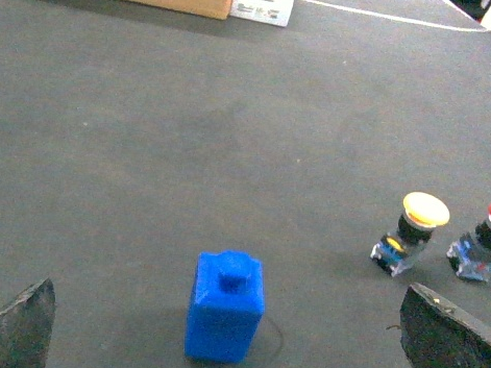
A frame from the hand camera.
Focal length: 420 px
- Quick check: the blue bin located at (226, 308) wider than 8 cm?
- No.
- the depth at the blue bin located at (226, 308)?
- 27.3 cm.
